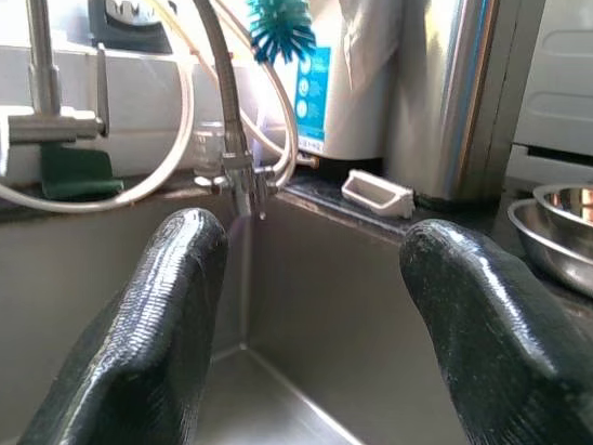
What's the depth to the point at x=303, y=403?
Somewhere near 49.2 centimetres.

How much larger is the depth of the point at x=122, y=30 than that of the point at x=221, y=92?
I'd say 12.1 centimetres.

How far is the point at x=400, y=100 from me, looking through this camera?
The camera is 46.3 centimetres from the point at x=400, y=100.

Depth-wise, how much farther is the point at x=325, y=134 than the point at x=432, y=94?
About 6.9 centimetres further away.

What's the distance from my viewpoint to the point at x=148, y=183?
Close to 42.4 centimetres.

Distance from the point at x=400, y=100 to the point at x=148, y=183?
Somewhere around 27.4 centimetres.

